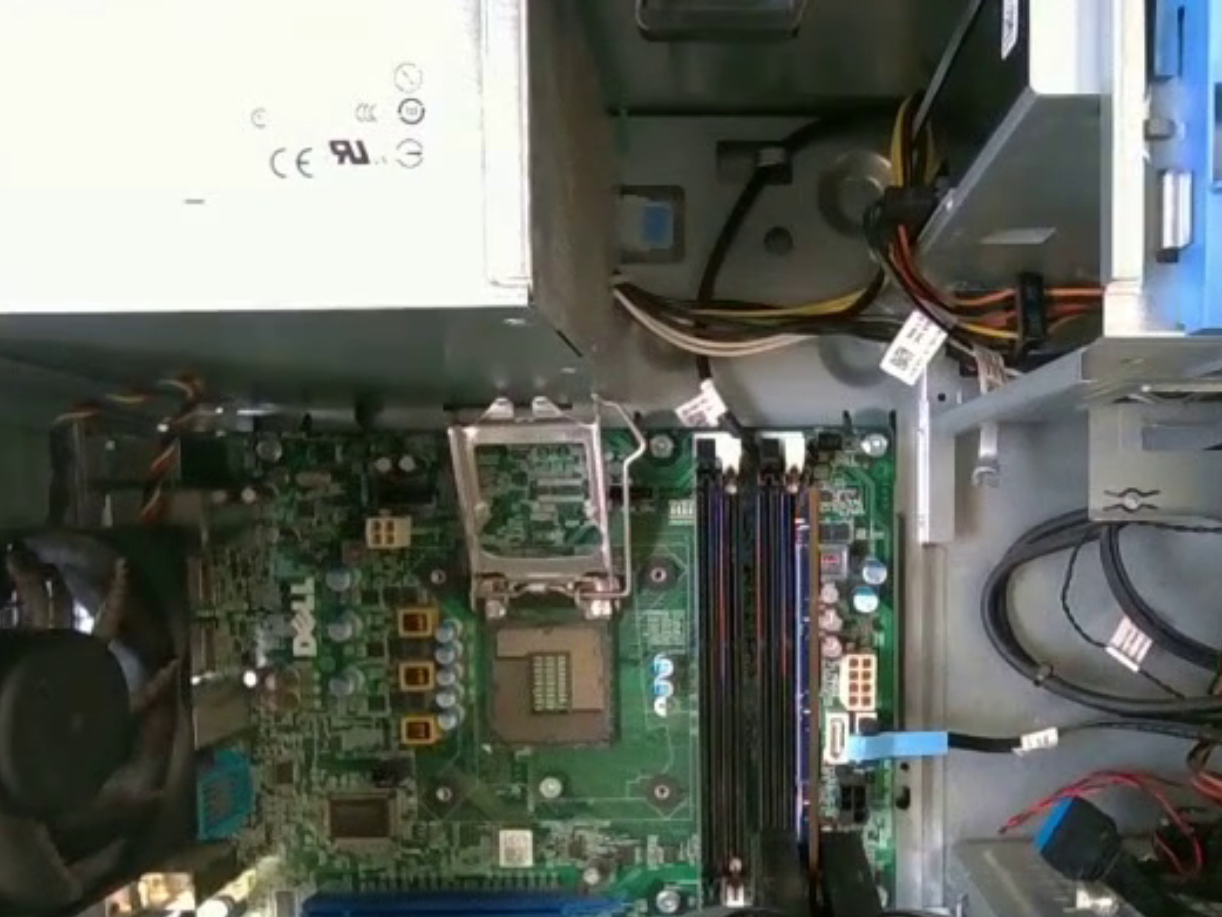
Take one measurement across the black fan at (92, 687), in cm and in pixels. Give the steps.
Real span ~ 8.8 cm
Opposite edges: (92, 535), (92, 894)
Span in pixels = 894 - 535 = 359 px
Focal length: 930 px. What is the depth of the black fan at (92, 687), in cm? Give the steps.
Depth = focal length * real span / span in pixels = 930 * 8.8 / 359 = 22.8 cm
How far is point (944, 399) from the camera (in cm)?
31.6
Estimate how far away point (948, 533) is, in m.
0.318
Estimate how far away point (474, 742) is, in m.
0.315
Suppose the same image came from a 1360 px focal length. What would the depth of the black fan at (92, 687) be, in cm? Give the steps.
Depth = focal length * real span / span in pixels = 1360 * 8.8 / 359 = 33.3 cm
